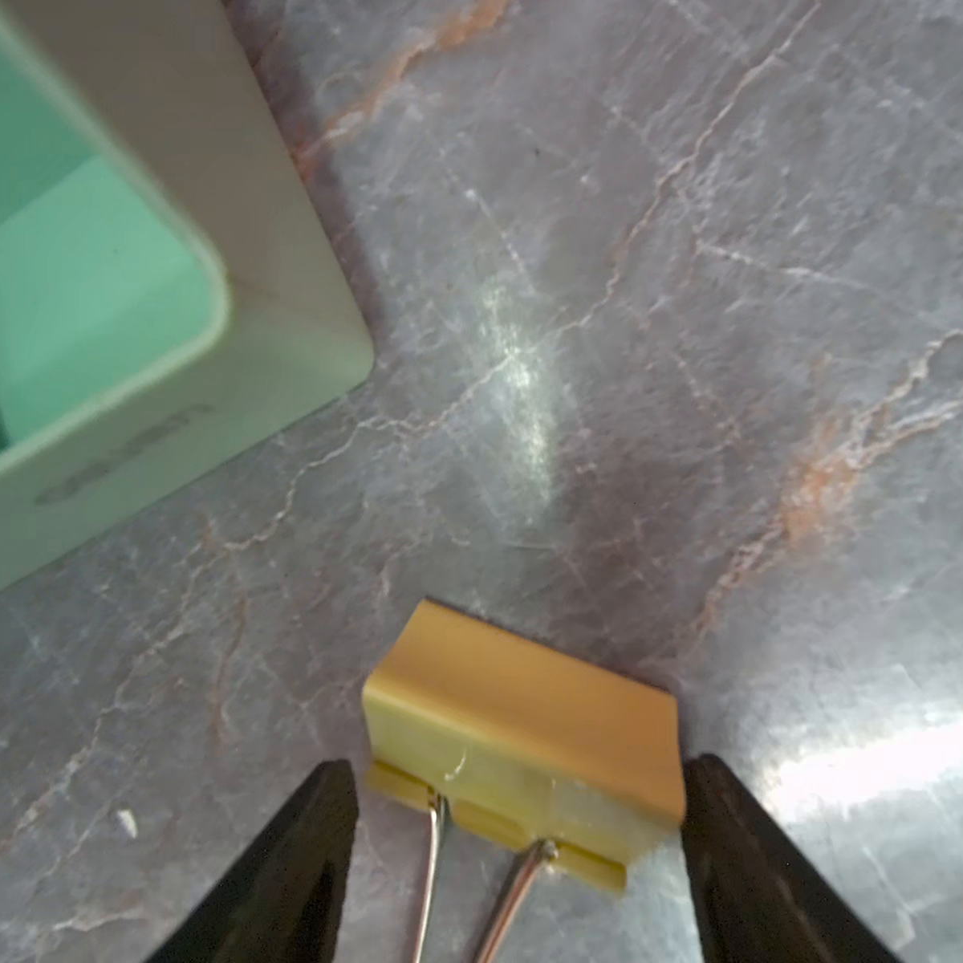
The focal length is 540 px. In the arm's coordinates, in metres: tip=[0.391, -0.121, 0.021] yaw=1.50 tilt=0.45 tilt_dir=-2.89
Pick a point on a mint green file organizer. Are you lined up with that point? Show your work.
Mint green file organizer: at (55, 306)
Where the gripper would land: (519, 781)
Offset right in the image ~ -0.095 m
Offset up in the image ~ 0.082 m
Image right, in the arm's axes = (cos(yaw), sin(yaw)) = (cos(1.50), sin(1.50)) = (0.071, 0.997)
Image up, in the arm's axes = (-sin(yaw), cos(yaw)) = (-0.997, 0.071)
Move = offset right * image right + offset up * image up = -0.095 * (0.071, 0.997) + 0.082 * (-0.997, 0.071) = (-0.088, -0.089) m
Goal = tip + move = (0.391, -0.121) + (-0.088, -0.089) = (0.303, -0.210) m
Distance to move = sqrt((-0.088)**2 + (-0.089)**2) = 0.125 m
Lined up (within 0.02 m)? 0.125 >= 0.02, so no
